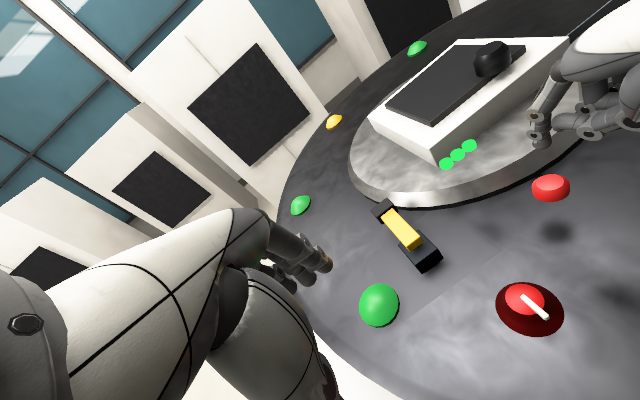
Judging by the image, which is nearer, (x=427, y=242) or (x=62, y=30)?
(x=427, y=242)

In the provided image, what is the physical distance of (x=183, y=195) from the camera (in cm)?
237.4

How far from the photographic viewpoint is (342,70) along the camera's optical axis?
10.778ft

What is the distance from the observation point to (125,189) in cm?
220.8

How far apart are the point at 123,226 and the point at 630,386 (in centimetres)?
324.7

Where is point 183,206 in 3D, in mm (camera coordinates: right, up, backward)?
(-1265, -60, -2424)

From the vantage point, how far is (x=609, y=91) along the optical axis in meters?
0.222

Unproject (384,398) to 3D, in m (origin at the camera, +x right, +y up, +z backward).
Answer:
(0.118, -0.363, -0.478)

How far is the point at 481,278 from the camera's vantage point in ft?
1.201

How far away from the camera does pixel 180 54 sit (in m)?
1.597

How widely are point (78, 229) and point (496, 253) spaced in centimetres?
291.3

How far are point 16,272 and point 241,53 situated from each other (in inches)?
94.32

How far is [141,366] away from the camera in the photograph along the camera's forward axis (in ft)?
0.163

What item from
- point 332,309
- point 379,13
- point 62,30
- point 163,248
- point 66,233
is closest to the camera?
point 163,248

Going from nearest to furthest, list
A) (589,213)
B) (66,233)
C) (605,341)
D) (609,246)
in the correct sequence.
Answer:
1. (605,341)
2. (609,246)
3. (589,213)
4. (66,233)

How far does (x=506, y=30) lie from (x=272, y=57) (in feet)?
4.644

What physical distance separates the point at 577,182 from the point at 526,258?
0.449 feet

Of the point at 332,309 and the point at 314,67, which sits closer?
the point at 332,309

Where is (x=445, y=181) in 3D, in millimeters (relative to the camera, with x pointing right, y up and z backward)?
(224, 33, -466)

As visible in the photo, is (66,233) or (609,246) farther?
(66,233)

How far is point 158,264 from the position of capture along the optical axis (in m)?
0.066

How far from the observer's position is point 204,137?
1867mm

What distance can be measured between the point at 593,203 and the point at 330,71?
332.7 centimetres
